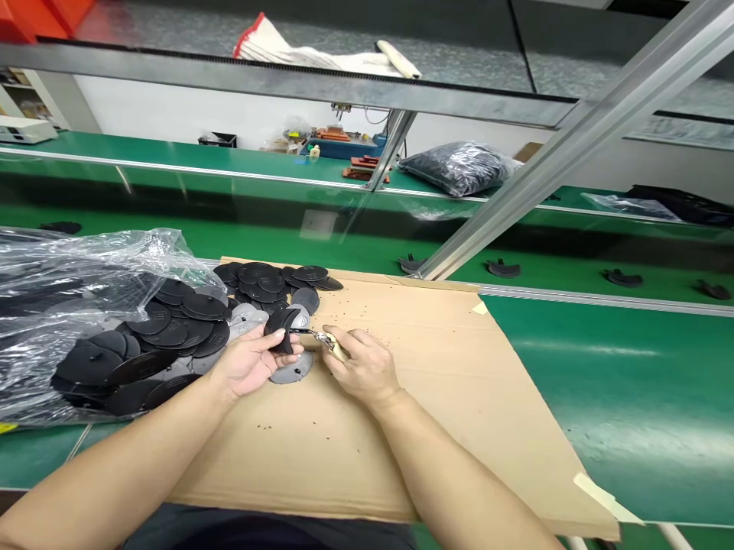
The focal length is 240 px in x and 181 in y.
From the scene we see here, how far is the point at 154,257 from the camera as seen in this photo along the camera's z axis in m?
0.246

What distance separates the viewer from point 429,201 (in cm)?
115.9

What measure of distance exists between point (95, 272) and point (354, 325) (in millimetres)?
403

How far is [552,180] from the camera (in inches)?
15.20

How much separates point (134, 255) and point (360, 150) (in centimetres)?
139.0

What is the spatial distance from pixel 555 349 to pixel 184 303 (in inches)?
26.02

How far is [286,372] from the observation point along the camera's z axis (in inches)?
12.82

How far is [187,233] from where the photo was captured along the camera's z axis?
232.9 centimetres

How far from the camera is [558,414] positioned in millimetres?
463

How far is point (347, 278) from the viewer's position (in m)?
0.515

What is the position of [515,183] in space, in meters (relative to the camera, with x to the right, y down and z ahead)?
(0.186, -0.163, 0.401)

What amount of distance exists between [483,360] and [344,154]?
1368 millimetres

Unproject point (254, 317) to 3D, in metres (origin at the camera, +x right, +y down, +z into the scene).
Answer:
(-0.181, 0.095, 0.361)

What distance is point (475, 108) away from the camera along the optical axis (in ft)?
1.032

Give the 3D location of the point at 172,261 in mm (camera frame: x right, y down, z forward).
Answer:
(-311, -29, 317)

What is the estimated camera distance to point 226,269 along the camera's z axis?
41.7 cm
